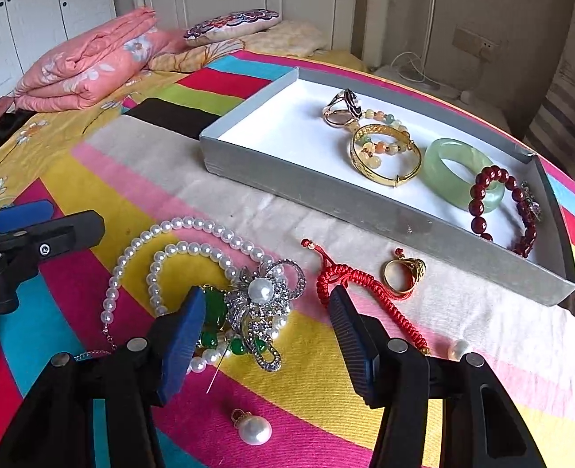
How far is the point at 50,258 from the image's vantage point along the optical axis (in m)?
0.086

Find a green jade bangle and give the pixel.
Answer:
(460, 174)

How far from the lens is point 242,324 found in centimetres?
11.8

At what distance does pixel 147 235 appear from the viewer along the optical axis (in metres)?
0.155

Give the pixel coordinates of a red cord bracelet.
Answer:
[354, 278]

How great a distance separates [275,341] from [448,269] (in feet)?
0.369

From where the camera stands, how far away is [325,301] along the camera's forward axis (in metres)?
0.133

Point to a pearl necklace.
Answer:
[177, 225]

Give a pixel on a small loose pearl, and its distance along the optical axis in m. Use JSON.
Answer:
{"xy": [458, 349], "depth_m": 0.110}

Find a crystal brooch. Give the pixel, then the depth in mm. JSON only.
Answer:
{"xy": [266, 292], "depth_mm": 121}

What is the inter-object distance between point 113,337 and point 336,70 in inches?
16.30

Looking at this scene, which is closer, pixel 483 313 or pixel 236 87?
pixel 483 313

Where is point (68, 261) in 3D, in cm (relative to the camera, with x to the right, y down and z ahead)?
(-15.1, 2.0, 14.4)

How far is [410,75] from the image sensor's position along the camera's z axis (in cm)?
76.6

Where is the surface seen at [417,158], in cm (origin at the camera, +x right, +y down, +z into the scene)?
(11.4, -6.4, 21.2)

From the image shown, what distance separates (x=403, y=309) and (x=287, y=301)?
6.3 cm

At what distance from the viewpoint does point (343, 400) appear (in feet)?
0.349

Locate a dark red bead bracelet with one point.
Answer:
(496, 207)

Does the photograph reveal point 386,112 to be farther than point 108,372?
Yes

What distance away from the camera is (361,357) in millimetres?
76

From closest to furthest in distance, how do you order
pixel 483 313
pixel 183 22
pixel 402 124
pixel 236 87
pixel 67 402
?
pixel 67 402 → pixel 483 313 → pixel 402 124 → pixel 236 87 → pixel 183 22

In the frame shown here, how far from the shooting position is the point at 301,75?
0.269m

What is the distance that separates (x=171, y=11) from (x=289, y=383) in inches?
70.28
